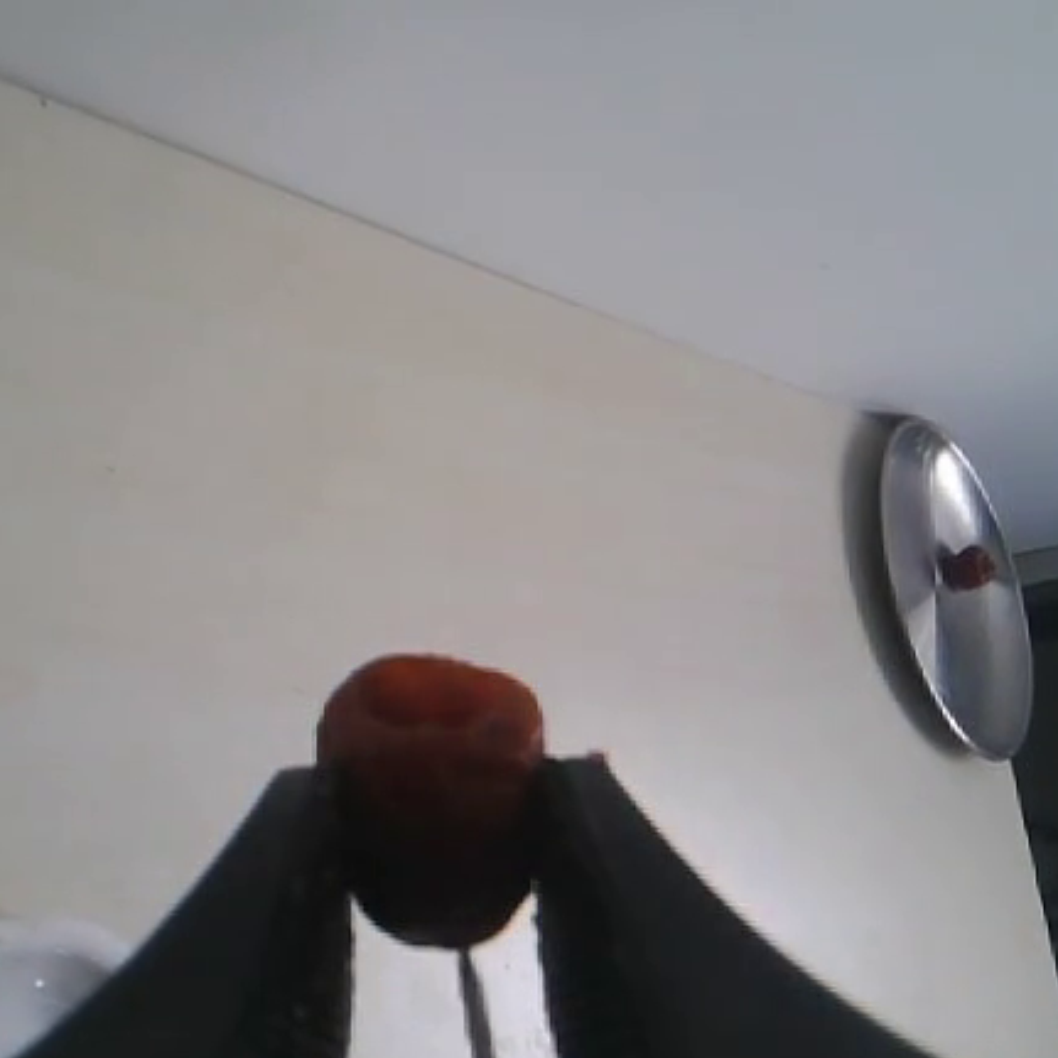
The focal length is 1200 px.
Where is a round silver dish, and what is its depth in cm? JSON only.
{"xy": [956, 624], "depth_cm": 75.5}
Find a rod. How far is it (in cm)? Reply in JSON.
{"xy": [482, 1054], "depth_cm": 36.5}
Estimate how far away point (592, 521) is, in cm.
48.7
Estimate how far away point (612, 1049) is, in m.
0.083
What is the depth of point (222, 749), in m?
0.321
